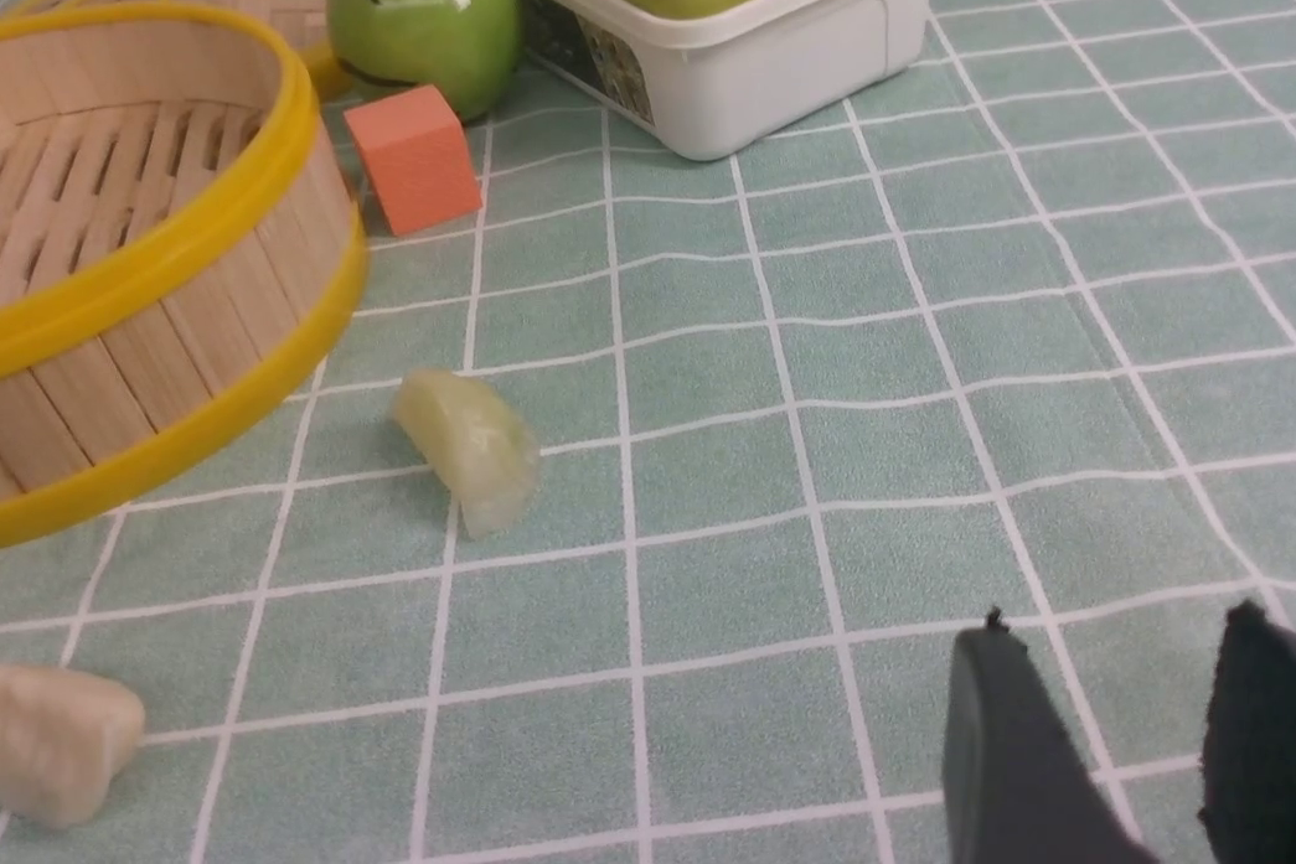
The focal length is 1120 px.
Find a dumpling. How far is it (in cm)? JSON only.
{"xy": [469, 448], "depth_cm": 30.2}
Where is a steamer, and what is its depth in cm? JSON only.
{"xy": [106, 268], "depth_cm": 29.7}
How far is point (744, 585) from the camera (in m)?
0.280
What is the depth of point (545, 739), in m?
0.256
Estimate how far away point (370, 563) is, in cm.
30.2
